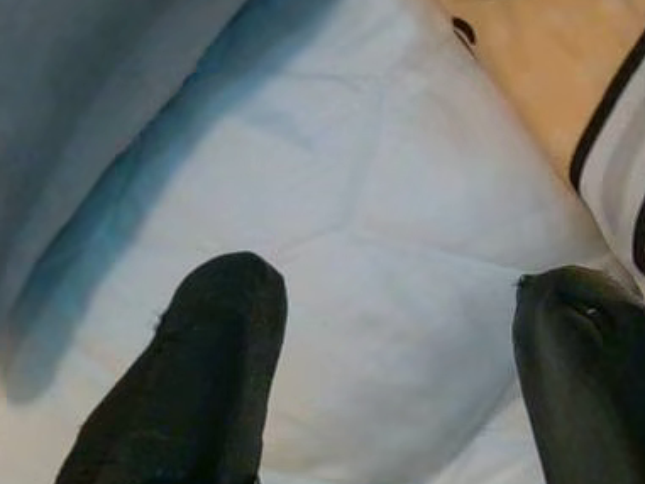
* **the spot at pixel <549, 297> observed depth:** 9.2 cm
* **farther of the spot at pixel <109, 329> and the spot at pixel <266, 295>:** the spot at pixel <109, 329>
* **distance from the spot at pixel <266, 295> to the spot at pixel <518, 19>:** 25.3 cm
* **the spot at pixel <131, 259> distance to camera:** 32.8 cm
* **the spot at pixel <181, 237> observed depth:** 32.8 cm
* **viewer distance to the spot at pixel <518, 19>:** 30.7 cm
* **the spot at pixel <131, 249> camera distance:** 33.0 cm
